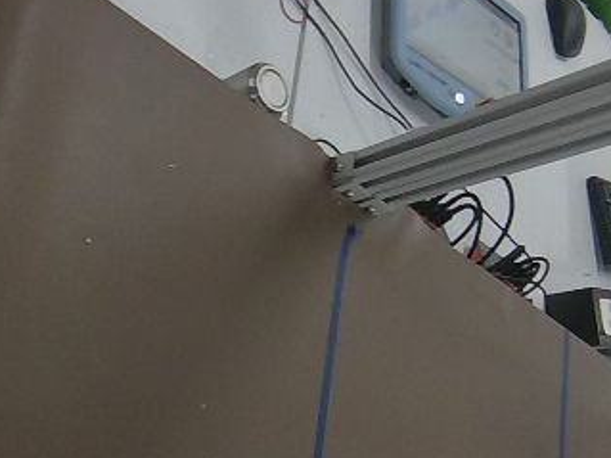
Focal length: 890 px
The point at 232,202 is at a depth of 717 mm.
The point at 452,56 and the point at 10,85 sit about 760 mm from each other.
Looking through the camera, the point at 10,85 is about 583 mm away.
